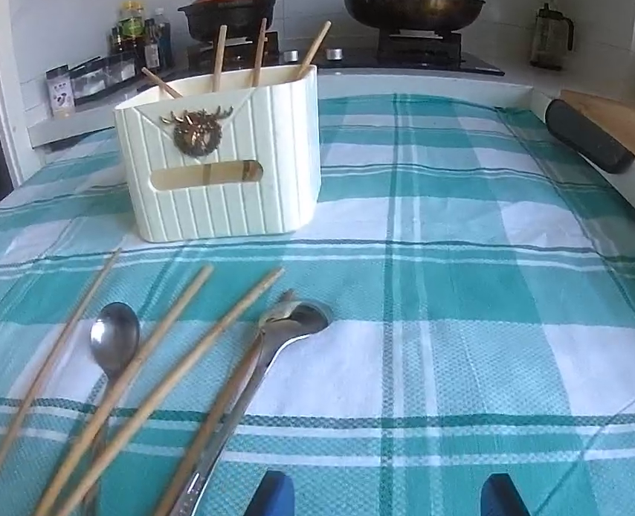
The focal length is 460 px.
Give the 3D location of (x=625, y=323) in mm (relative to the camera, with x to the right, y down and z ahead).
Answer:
(202, 35, 250)

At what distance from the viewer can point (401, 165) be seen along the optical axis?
19.33 inches

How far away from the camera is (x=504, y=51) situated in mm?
1165

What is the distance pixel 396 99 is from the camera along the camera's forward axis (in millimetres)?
755

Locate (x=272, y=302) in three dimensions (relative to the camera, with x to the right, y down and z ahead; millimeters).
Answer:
(-29, 29, 296)

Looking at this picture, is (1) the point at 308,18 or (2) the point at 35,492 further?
(1) the point at 308,18

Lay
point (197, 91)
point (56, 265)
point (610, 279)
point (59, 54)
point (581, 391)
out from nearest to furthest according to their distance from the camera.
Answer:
1. point (581, 391)
2. point (610, 279)
3. point (56, 265)
4. point (197, 91)
5. point (59, 54)

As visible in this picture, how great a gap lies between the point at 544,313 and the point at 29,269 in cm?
44.7

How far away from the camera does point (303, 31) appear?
1.24m

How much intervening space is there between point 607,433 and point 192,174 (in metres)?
0.34

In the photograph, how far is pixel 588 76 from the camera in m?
0.90

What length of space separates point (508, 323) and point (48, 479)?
0.28 metres

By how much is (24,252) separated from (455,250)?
42.8 centimetres

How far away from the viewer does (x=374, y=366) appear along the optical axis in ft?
0.79

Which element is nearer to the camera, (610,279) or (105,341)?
(105,341)

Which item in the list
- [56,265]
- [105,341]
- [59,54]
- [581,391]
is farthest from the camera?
[59,54]

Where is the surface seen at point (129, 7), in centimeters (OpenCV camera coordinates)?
(-57.2, -76.7, 113.0)

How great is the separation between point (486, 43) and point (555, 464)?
128.6 centimetres

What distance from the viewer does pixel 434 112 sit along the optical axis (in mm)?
711

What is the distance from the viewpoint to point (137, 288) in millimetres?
326

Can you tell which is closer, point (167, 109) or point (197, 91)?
point (167, 109)

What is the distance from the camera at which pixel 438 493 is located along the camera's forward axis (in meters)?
0.17

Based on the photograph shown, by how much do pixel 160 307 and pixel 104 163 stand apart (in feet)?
1.47
